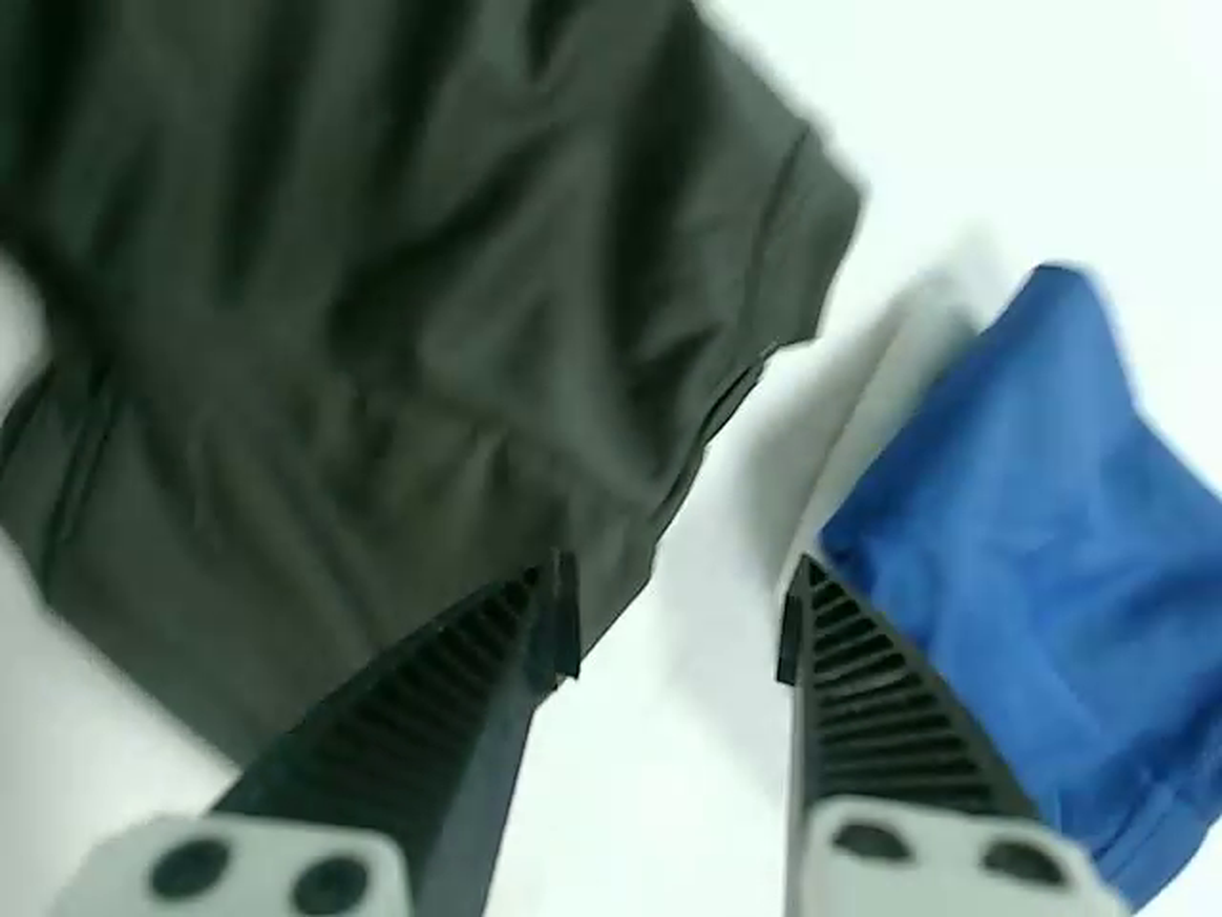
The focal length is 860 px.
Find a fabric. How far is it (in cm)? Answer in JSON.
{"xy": [417, 285], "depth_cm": 20.6}
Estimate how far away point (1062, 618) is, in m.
0.254
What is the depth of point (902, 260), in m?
0.271
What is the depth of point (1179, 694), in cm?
25.8
